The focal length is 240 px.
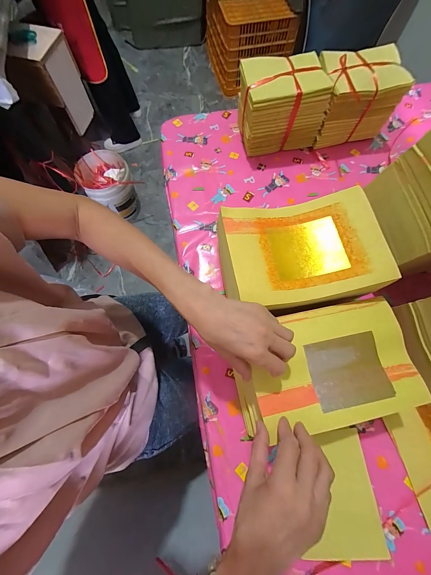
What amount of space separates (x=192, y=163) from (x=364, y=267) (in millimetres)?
430

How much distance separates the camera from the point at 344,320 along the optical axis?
353mm

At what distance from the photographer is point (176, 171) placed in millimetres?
550

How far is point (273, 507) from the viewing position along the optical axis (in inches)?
8.99

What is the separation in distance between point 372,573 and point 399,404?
252 millimetres

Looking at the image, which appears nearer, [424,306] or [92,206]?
[92,206]

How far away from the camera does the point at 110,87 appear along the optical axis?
53.65 inches

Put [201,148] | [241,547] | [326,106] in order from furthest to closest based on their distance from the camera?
[201,148]
[326,106]
[241,547]

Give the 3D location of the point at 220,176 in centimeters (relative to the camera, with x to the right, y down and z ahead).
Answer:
(1.2, -25.3, 54.7)

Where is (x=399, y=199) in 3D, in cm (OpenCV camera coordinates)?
(28.4, -13.6, 36.8)

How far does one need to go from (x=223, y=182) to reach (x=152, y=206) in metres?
0.986

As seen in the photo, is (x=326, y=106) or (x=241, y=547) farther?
(x=326, y=106)

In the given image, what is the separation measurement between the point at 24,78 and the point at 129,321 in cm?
106.6

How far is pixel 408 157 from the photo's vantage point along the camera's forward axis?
34.5cm

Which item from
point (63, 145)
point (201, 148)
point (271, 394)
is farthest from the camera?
point (63, 145)

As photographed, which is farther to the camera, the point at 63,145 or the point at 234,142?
the point at 63,145

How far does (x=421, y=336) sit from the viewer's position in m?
0.370

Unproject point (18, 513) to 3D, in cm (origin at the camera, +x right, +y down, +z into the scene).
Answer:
(-14.4, 16.5, 18.1)

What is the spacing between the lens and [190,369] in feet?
1.953

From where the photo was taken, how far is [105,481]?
97.7 centimetres

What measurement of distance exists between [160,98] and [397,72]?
1.609 meters

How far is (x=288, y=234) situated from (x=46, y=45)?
117.1 centimetres

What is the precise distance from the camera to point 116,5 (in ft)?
5.693
